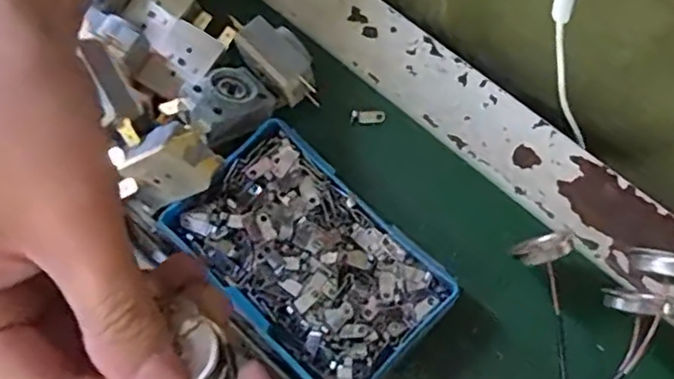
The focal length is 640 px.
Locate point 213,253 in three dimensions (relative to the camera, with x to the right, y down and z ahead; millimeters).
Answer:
(-55, 28, 289)

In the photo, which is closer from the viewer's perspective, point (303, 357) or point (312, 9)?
point (303, 357)

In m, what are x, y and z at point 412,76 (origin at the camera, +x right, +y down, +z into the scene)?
(0.038, -0.056, 0.315)

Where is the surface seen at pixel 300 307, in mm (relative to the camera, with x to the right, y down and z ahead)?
(-16, 51, 281)

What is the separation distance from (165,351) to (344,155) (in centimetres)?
15.4

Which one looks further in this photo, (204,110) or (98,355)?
(204,110)

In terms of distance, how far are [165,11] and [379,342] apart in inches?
7.45

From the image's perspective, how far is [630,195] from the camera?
0.29 meters

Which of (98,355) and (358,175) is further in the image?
(358,175)

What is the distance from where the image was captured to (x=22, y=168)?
0.530 feet

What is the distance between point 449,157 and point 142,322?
0.17 m

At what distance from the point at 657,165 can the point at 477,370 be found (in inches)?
5.91

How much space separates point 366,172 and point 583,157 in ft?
0.34

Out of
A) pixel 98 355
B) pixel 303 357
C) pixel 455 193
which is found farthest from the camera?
pixel 455 193

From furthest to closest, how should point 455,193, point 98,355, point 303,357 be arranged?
point 455,193 > point 303,357 > point 98,355

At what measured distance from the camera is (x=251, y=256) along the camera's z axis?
0.29 m

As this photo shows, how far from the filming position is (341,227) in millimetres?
287

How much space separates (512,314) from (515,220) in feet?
0.14

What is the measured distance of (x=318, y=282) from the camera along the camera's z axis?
0.28 meters

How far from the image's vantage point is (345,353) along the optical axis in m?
0.27

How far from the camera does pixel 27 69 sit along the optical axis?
168mm

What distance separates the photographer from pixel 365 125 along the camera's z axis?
314 millimetres

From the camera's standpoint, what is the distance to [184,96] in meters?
0.29
